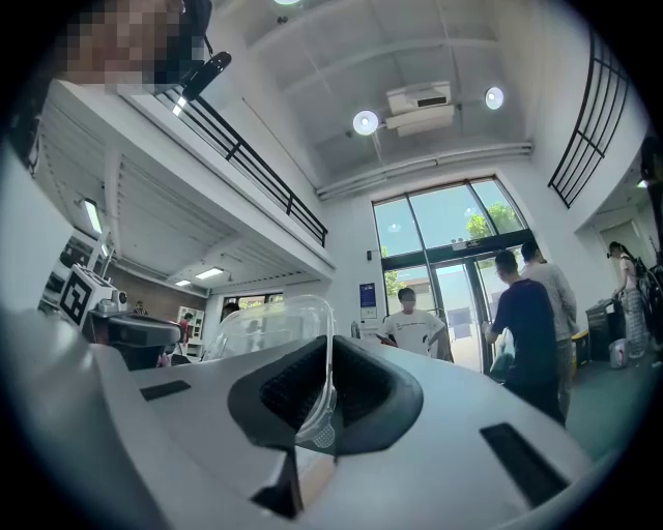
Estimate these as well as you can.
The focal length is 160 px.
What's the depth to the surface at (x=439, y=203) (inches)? 130.9 inches
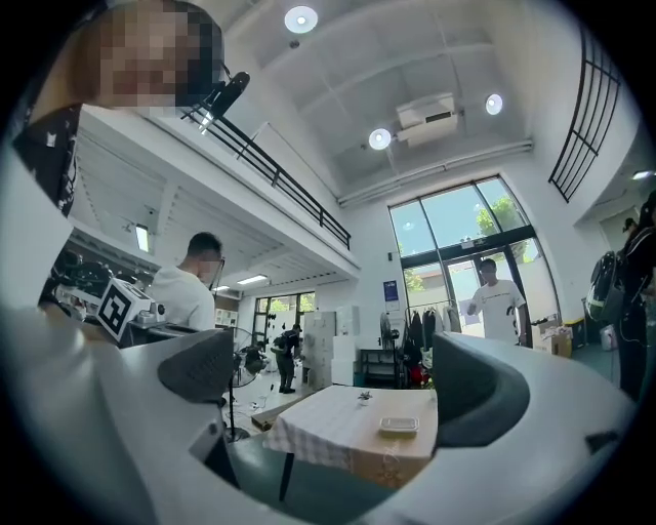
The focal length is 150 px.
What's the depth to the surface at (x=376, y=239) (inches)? 162.9 inches
